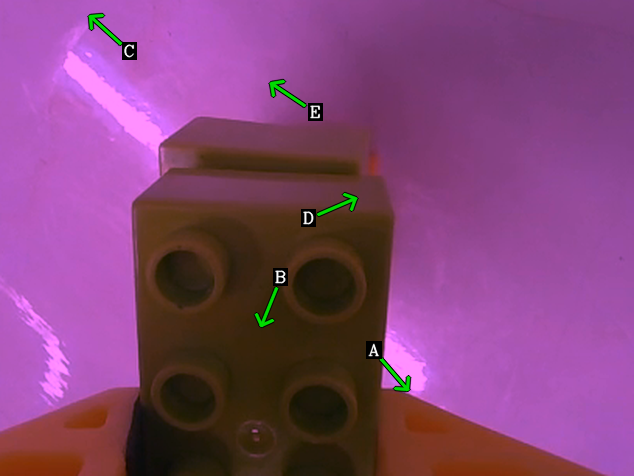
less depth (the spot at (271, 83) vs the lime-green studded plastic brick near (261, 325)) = lime-green studded plastic brick near (261, 325)
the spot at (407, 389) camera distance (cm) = 17
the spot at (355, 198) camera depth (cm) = 8
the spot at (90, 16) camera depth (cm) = 14
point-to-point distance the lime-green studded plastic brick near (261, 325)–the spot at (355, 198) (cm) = 2
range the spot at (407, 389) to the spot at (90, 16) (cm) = 13
